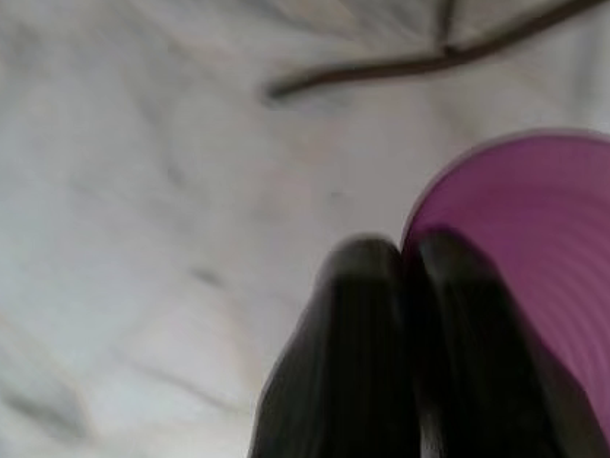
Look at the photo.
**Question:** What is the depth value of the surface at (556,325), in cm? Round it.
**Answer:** 13

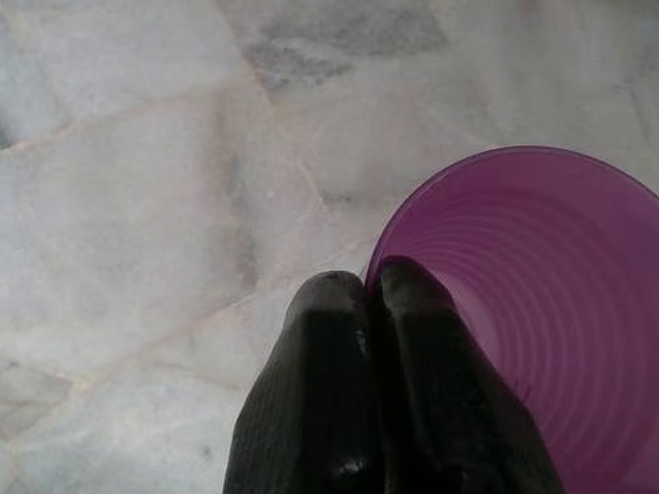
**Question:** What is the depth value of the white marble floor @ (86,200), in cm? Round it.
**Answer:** 67

